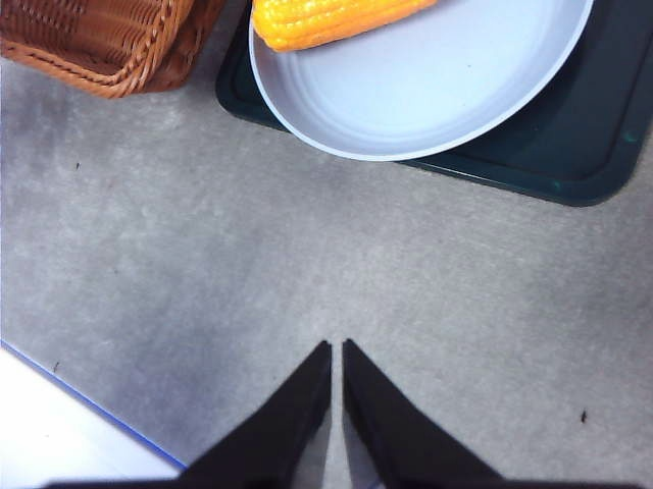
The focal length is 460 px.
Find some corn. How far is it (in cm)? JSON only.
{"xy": [289, 24], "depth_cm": 27.1}
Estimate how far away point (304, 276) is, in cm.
28.4
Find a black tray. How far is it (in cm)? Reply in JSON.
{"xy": [567, 150], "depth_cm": 24.1}
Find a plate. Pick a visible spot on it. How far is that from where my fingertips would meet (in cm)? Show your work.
Where the fingertips would meet: pixel (338, 353), depth ~ 12.3 cm
Plate: pixel (409, 89), depth ~ 27.7 cm
Ahead = object depth - fingertip depth = 27.7 - 12.3 = 15.4 cm
Right of the fingertips ~ 4.4 cm
Down from the fingertips ~ -12.2 cm
Distance = sqrt(ahead**2 + right**2 + down**2) = sqrt(15.4**2 + 4.4**2 + (-12.2)**2) = 20.1 cm
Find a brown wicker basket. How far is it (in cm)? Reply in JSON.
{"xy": [112, 48], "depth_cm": 37.1}
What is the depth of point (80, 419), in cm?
32.5
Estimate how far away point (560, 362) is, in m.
0.227
